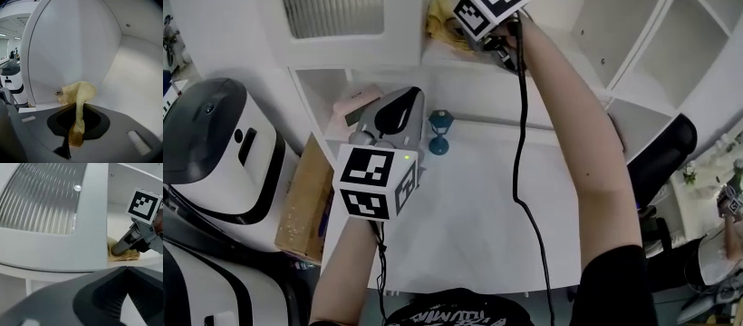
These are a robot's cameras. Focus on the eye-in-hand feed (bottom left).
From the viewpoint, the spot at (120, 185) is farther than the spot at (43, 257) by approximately 14.7 cm.
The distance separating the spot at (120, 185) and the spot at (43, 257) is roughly 36.4 cm.
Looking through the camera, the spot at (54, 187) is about 18.6 cm away.
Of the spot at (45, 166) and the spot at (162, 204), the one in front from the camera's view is the spot at (162, 204).
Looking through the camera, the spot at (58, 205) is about 17.9 cm away.
